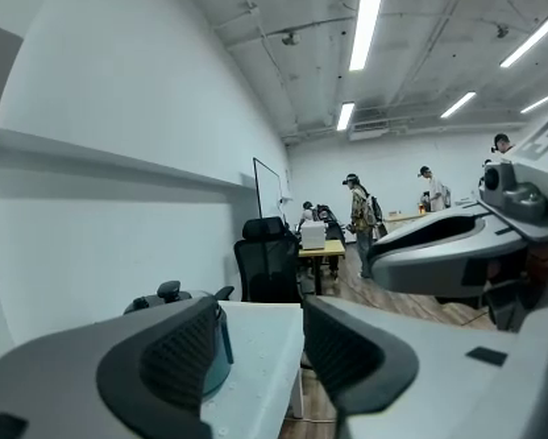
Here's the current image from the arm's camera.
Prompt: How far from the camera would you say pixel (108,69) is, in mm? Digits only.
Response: 475

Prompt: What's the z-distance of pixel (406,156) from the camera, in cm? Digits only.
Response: 484.5

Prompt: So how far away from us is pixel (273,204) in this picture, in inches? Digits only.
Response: 90.2

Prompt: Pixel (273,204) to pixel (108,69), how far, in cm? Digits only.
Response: 195.4

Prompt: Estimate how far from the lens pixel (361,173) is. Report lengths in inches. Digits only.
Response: 197.9

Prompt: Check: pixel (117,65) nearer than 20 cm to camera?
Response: No.

